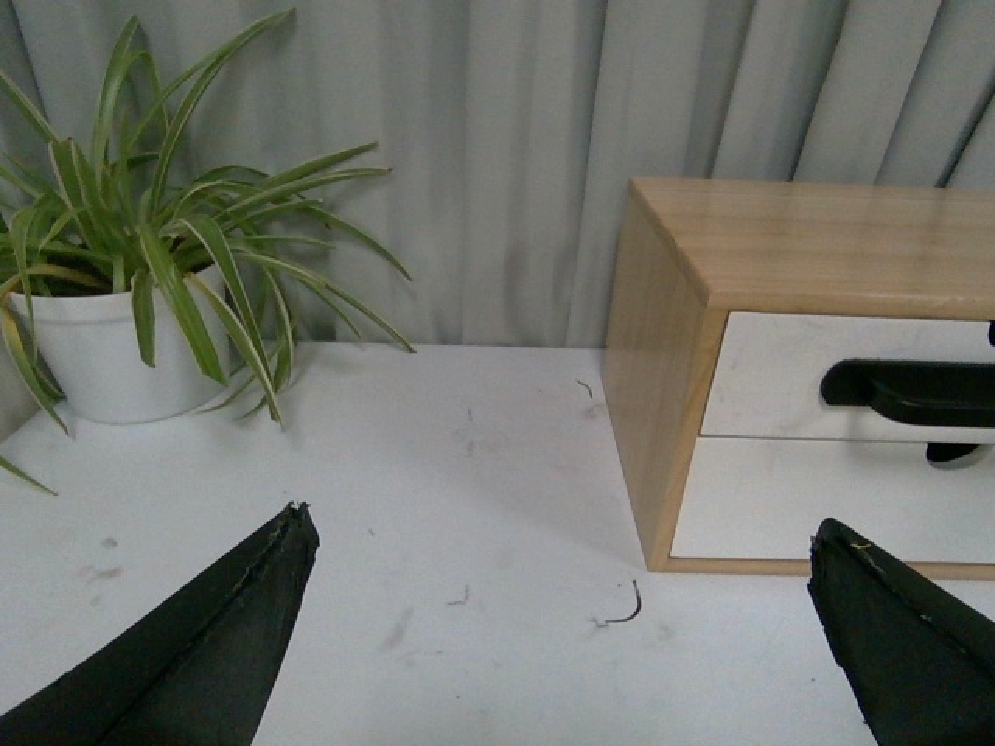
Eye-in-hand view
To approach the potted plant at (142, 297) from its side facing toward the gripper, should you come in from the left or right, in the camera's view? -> Right
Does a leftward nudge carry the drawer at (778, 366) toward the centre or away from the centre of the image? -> Toward the centre
